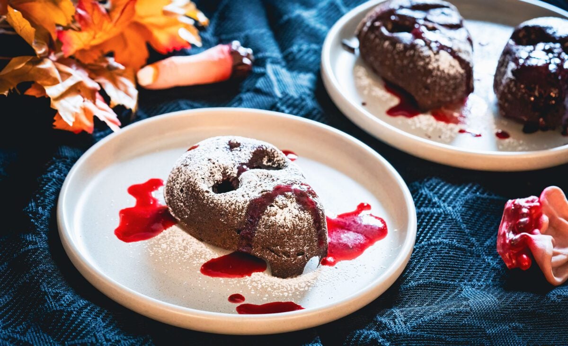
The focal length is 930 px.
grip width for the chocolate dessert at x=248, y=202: 0.062 m
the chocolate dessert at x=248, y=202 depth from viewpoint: 0.504 m
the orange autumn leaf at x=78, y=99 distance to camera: 0.575 m
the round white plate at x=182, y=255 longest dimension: 0.203 m
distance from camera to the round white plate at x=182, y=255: 0.517 m
